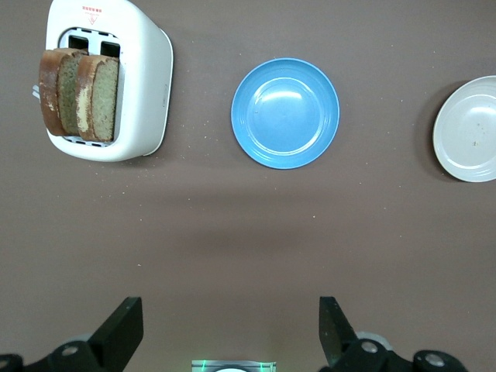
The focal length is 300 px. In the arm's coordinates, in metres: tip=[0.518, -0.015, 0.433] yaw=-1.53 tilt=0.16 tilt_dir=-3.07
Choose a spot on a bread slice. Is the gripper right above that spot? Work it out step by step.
Bread slice: at (98, 70)
Going straight down, the gripper lands at: (244, 166)
Gap right in the picture ≈ -0.160 m
Gap up in the picture ≈ 0.155 m
Picture right, in the arm's axes = (cos(yaw), sin(yaw)) = (cos(-1.53), sin(-1.53)) = (0.041, -0.999)
Picture up, in the arm's axes = (-sin(yaw), cos(yaw)) = (0.999, 0.041)
Move = gap right · picture right + gap up · picture up = -0.160 · (0.041, -0.999) + 0.155 · (0.999, 0.041) = (0.148, 0.166) m
Goal = tip + move = (0.518, -0.015) + (0.148, 0.166) = (0.666, 0.151) m
Distance to move = √(0.148² + 0.166²) = 0.222 m
Lined up (within 0.02 m)? 0.222 ≥ 0.02, so no
